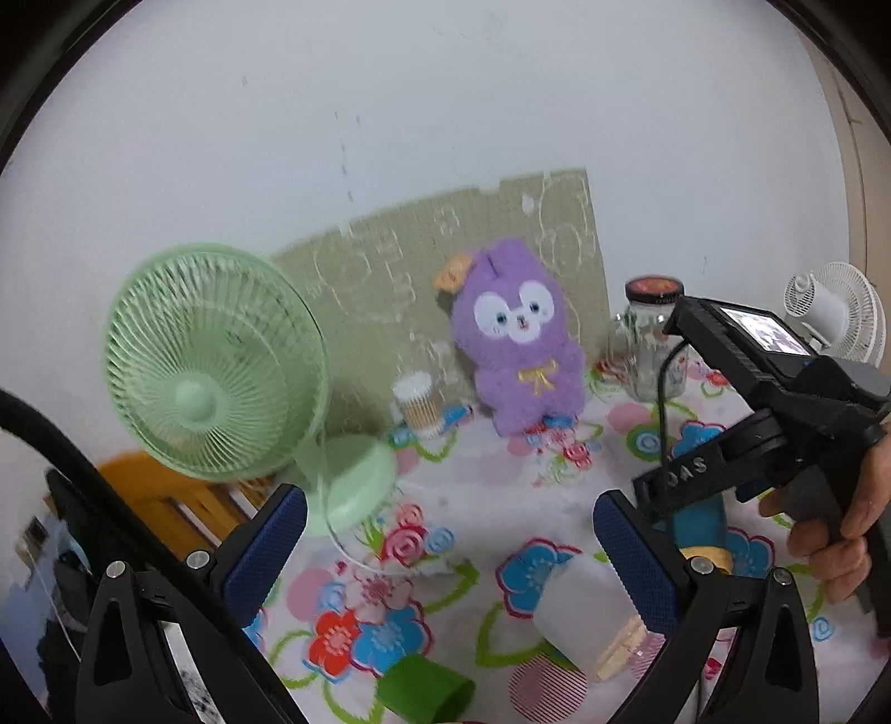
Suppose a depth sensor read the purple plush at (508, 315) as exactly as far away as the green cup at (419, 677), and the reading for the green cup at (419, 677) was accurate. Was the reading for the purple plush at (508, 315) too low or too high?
too low
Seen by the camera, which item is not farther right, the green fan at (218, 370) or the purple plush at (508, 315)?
the green fan
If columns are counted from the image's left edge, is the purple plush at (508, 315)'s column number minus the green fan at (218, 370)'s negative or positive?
positive
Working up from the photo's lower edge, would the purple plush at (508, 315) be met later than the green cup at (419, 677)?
yes
